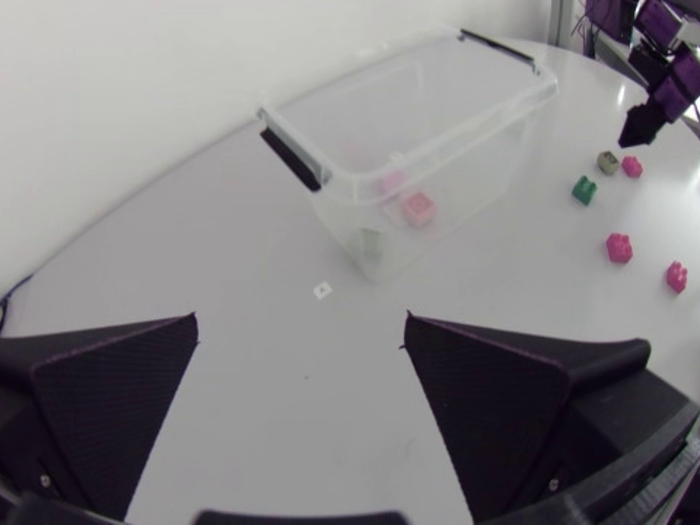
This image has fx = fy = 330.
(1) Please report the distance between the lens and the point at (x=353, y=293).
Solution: Approx. 14.1 inches.
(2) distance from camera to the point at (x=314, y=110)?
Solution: Approx. 13.0 inches.
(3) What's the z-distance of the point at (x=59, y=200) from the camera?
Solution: Approx. 16.0 inches.
